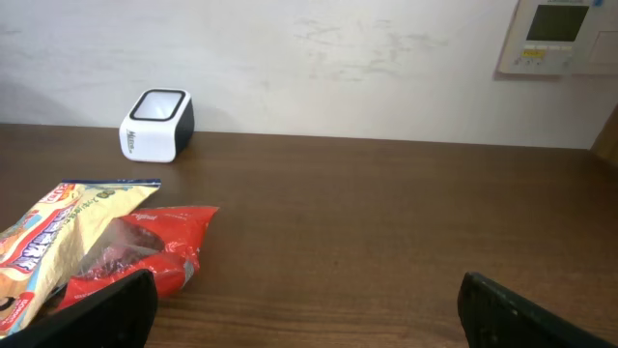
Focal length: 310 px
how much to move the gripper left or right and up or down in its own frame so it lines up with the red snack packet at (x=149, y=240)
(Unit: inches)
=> left by 5.9 inches, then down by 4.4 inches
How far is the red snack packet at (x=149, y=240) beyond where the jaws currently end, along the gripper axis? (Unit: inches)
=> 6.7 inches
